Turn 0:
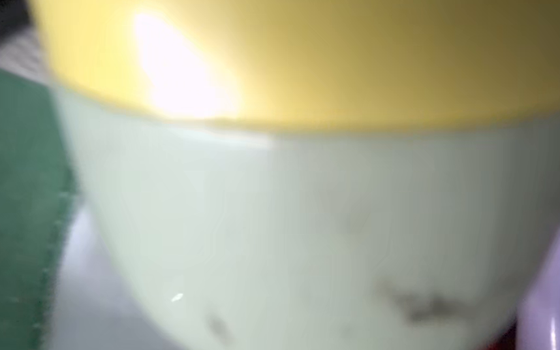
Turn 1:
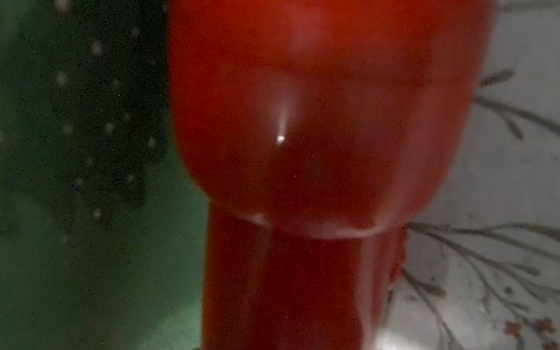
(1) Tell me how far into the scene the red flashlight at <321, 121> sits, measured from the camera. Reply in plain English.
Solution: The depth is 5.3 cm.
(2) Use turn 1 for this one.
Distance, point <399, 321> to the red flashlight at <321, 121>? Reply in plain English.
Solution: It's about 6.6 cm.
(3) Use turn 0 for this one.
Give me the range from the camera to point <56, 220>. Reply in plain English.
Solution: About 9.9 cm.
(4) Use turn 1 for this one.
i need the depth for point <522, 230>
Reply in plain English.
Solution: Close to 8.2 cm.
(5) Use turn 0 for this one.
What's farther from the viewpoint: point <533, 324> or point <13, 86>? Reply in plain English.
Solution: I'd go with point <533, 324>.
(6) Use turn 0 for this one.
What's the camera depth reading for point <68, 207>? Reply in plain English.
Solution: About 10.0 cm from the camera.
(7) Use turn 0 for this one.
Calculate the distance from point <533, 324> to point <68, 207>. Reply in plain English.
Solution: The distance is about 15.2 cm.
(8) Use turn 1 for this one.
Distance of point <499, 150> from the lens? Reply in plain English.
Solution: About 8.0 cm from the camera.
